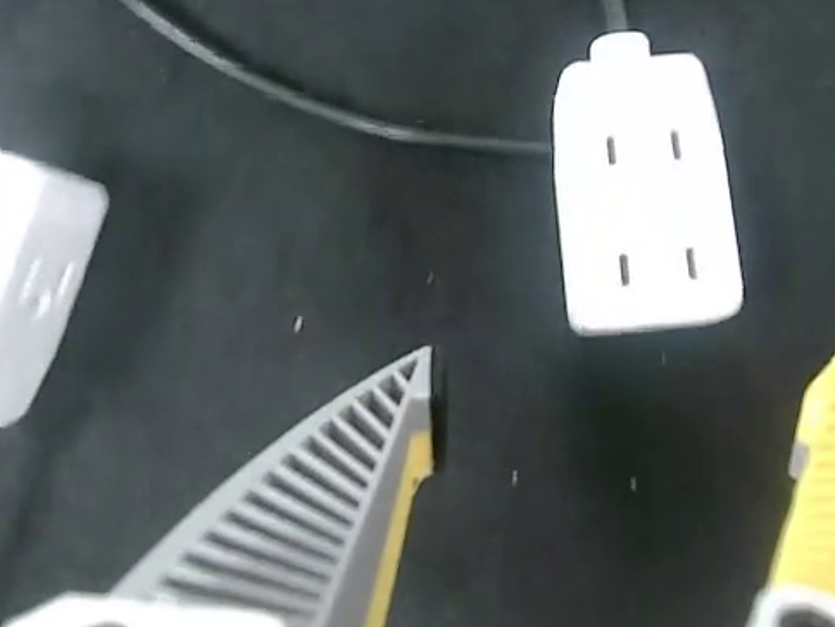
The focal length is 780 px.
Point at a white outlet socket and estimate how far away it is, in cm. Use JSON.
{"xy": [646, 199], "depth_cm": 14.4}
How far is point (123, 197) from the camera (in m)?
0.16
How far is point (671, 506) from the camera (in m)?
0.16
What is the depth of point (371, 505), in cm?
9.8
